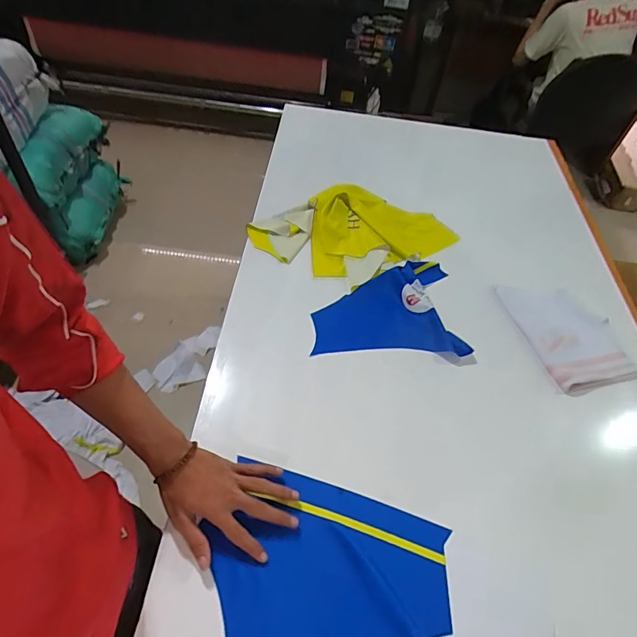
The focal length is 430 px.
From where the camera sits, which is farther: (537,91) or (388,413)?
(537,91)

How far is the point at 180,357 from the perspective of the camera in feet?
5.259

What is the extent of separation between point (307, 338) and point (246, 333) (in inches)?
4.46

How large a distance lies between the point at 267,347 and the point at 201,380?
0.877m

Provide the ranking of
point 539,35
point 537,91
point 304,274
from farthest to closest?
1. point 537,91
2. point 539,35
3. point 304,274

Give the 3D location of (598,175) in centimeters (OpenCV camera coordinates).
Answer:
(130.0, -66.6, 200.6)

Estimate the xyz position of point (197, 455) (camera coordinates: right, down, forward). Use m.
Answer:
(-0.154, 0.173, 0.546)

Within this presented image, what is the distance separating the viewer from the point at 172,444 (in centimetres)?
51.5

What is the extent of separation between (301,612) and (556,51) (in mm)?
1804

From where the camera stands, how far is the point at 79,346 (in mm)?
446

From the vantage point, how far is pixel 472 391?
72.5cm

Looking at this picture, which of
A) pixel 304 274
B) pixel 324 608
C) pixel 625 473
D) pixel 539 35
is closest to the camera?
pixel 324 608

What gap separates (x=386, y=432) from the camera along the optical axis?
77.9cm

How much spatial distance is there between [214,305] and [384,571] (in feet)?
4.793

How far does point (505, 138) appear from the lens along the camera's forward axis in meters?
1.174

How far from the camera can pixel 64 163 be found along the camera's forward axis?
185.9 centimetres

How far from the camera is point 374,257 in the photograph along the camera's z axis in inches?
31.69

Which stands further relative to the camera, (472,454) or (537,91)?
(537,91)

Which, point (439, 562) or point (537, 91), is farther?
point (537, 91)

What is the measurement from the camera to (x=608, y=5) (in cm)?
138.8

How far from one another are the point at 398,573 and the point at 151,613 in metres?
0.290

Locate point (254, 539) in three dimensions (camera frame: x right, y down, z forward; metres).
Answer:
(-0.078, 0.270, 0.528)

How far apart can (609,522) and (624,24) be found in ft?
5.103
